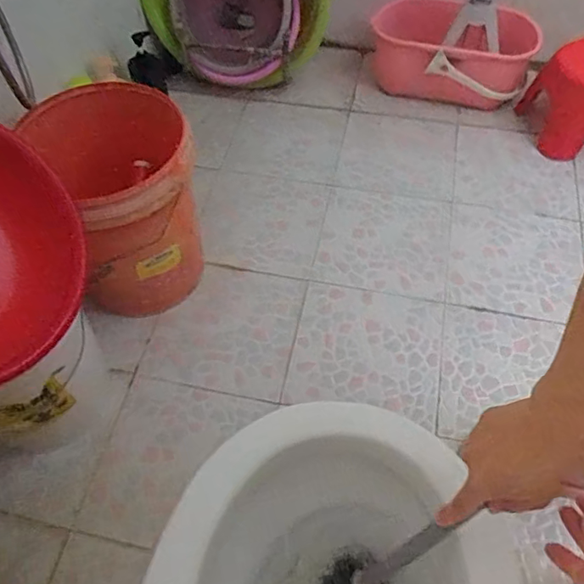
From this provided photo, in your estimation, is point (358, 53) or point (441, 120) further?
point (358, 53)

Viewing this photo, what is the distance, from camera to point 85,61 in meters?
1.21

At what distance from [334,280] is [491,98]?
76.3 cm

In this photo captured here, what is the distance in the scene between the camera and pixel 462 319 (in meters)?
1.13

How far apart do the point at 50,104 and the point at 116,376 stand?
49.9 centimetres

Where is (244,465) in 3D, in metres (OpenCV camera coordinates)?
(-0.050, 0.183, 0.561)

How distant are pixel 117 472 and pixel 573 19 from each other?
161.2 centimetres

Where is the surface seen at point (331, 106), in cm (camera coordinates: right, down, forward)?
(11.4, -53.8, 155.0)

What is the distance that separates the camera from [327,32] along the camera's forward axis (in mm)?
1575

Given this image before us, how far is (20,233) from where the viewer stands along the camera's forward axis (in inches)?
33.72

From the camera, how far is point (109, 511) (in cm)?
89.6

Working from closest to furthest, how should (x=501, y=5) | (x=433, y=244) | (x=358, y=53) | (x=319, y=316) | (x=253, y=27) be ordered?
(x=319, y=316)
(x=433, y=244)
(x=501, y=5)
(x=253, y=27)
(x=358, y=53)

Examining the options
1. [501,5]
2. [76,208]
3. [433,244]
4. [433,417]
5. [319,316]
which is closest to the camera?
[76,208]

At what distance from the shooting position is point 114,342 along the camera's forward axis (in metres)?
1.05

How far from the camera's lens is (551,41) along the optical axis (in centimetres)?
146.8

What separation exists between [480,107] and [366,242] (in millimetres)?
603

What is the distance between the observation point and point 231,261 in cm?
119.8

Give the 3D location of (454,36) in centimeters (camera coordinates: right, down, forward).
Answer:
(42.8, -67.3, 141.2)

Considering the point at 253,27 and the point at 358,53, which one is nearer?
the point at 253,27

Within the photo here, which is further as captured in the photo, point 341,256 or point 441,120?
point 441,120

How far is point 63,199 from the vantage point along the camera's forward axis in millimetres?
829

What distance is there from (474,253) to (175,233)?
0.67 m

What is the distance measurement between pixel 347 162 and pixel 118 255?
0.68 m
